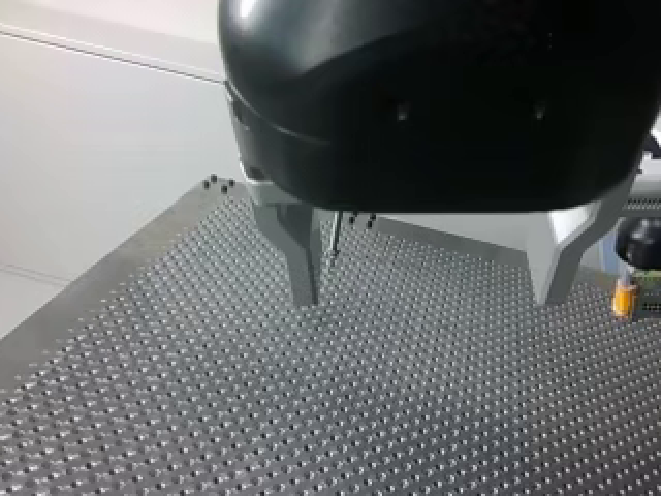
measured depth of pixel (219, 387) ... 62.1 centimeters.
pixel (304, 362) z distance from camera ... 67.1 centimeters.
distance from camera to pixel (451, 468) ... 56.6 centimeters.
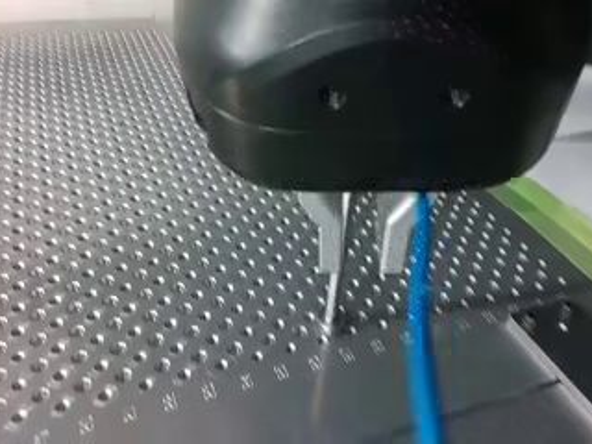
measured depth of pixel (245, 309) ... 34.4 centimeters.
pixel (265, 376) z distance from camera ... 30.3 centimeters.
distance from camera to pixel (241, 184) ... 46.3 centimeters.
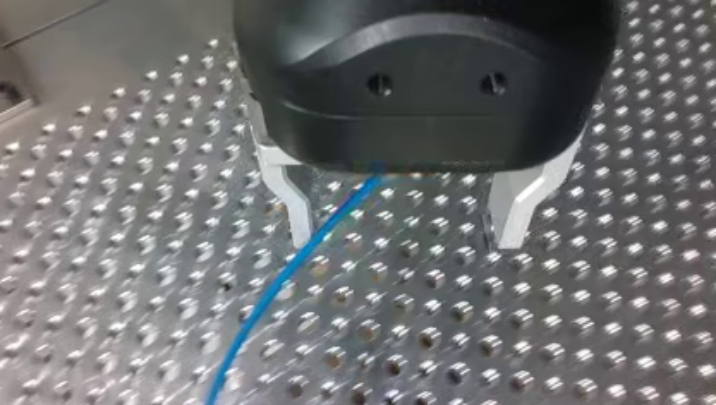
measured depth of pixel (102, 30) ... 31.7 centimeters.
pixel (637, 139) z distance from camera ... 29.2 centimeters.
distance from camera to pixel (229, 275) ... 25.0 centimeters.
